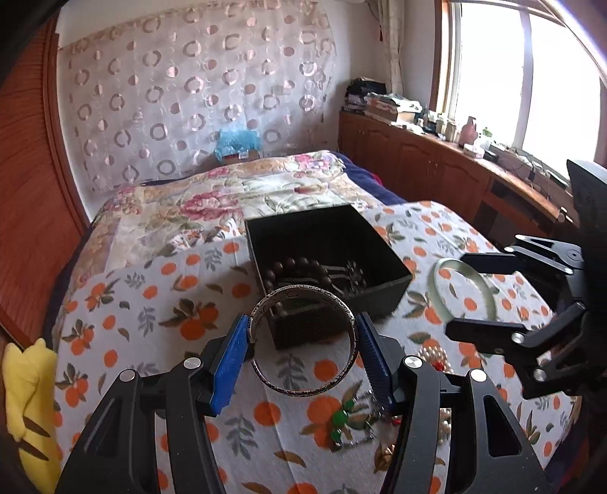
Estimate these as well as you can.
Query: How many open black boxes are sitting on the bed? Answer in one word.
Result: One
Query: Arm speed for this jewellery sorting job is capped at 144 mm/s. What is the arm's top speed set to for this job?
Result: 144 mm/s
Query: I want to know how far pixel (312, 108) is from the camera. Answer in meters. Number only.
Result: 1.750
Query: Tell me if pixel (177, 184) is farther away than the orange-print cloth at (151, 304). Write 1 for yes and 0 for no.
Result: 1
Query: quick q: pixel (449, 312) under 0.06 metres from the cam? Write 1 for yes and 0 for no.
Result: 0
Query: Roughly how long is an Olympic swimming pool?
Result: 50 metres
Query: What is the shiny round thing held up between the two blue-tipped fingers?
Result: It is a silver-coloured bangle.
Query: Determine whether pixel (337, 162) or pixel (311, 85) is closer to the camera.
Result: pixel (337, 162)
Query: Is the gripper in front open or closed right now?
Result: Partly open, around a bangle
